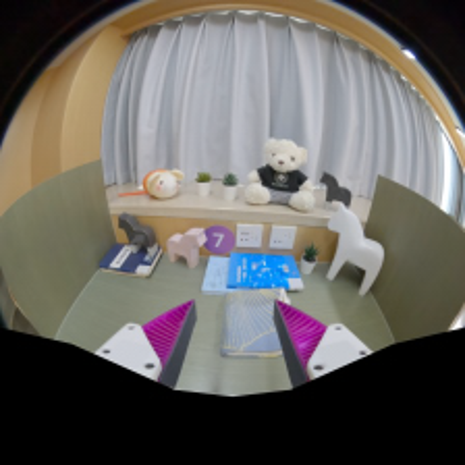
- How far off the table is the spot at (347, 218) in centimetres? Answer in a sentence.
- Relative to the table, the height of the spot at (347, 218) is 23.2 centimeters.
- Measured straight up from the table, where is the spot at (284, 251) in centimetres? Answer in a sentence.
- Measured up from the table, the spot at (284, 251) is at 4.5 centimeters.
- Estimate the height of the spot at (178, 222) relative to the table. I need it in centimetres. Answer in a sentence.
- The spot at (178, 222) is 13.8 centimeters above the table.
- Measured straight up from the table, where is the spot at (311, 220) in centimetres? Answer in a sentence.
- The spot at (311, 220) is 17.7 centimeters above the table.
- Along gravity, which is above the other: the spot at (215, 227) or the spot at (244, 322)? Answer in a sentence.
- Of the spot at (215, 227) and the spot at (244, 322), the spot at (215, 227) is higher.
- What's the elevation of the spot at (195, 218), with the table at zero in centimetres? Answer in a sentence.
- Relative to the table, the height of the spot at (195, 218) is 15.6 centimeters.
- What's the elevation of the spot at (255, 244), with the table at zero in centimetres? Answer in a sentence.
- Relative to the table, the height of the spot at (255, 244) is 7.3 centimeters.
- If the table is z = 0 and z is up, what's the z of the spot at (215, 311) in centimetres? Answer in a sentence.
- The spot at (215, 311) is 0.0 centimeters above the table.
